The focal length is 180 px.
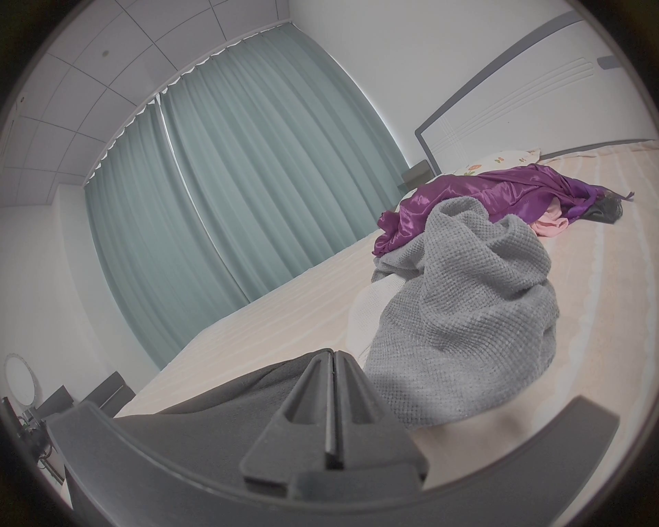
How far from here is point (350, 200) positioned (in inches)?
51.10

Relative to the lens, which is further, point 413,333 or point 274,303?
point 274,303

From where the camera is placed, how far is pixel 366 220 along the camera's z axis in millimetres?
1337

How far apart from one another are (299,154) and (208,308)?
1.46 metres

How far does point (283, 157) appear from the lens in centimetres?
118.8

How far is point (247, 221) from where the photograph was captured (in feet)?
4.05

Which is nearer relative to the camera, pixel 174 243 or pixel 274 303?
pixel 274 303

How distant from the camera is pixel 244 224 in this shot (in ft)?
4.05

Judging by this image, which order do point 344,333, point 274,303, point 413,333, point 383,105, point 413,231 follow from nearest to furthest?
point 413,333, point 413,231, point 344,333, point 274,303, point 383,105

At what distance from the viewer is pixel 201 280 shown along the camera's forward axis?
1.29 meters

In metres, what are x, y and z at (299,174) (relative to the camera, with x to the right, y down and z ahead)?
(-0.223, -0.659, 1.220)

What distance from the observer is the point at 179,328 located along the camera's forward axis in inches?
53.07

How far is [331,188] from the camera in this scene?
4.152 feet

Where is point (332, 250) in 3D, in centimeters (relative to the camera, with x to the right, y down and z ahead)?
(2.1, -9.6, 131.8)

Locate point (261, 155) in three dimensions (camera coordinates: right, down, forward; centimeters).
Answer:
(-50.9, -81.0, 116.7)

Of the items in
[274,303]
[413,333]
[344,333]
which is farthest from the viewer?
[274,303]

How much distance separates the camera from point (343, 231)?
1310mm

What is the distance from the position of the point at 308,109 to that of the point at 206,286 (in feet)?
5.51

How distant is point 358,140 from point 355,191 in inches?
17.38

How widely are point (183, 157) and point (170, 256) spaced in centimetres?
86.1

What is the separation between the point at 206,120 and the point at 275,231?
3.950 ft

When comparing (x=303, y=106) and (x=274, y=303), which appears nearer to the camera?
(x=274, y=303)

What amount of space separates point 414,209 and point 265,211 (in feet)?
3.97
